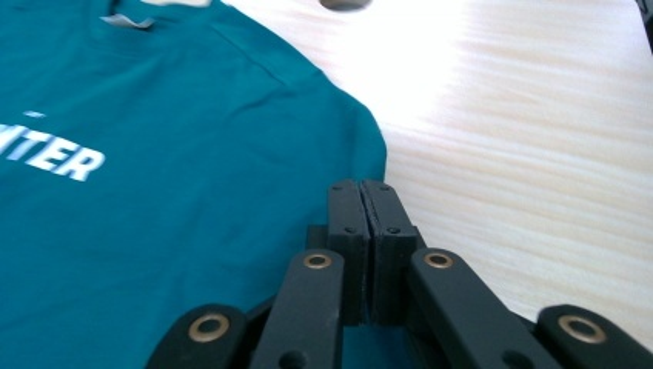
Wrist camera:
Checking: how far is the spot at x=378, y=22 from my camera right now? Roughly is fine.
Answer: Looks like 29 centimetres.
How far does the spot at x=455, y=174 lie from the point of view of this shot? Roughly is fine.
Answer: I'd estimate 20 centimetres.
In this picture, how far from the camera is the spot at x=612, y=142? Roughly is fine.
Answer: It's roughly 21 centimetres from the lens.
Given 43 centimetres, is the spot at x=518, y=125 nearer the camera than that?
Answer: yes
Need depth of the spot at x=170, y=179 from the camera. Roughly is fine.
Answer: The camera is 19 centimetres from the spot at x=170, y=179.
